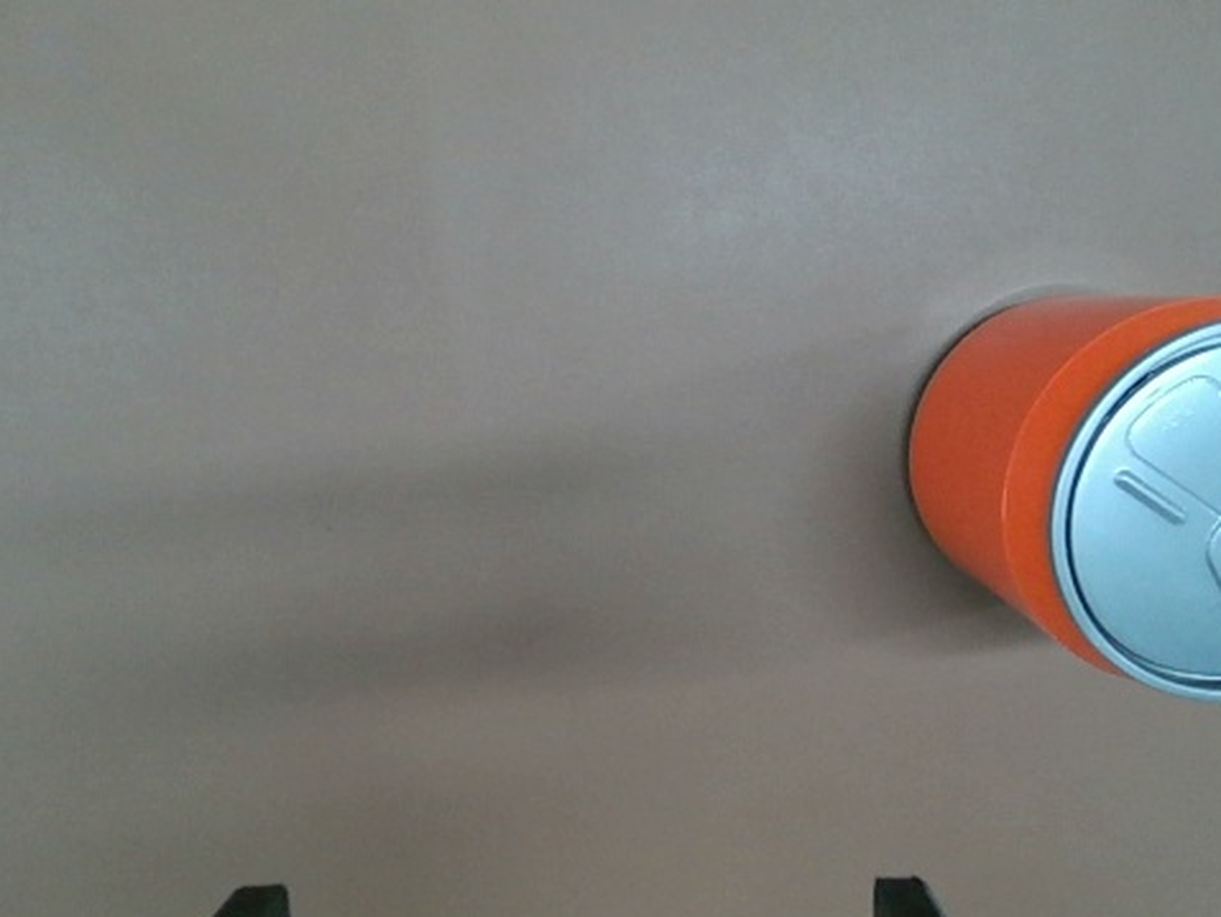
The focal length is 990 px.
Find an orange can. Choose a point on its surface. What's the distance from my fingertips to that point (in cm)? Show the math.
Where the fingertips would meet: pixel (585, 895), depth ~ 16.4 cm
Orange can: pixel (1191, 481), depth ~ 39.9 cm
Ahead = object depth - fingertip depth = 39.9 - 16.4 = 23.5 cm
Right of the fingertips ~ 23.1 cm
Down from the fingertips ~ -8.2 cm
Straight-line distance = sqrt(ahead**2 + right**2 + down**2) = sqrt(23.5**2 + 23.1**2 + (-8.2)**2) = 34.0 cm
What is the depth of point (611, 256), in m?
0.578
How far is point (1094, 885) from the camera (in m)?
0.675
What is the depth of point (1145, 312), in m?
0.424
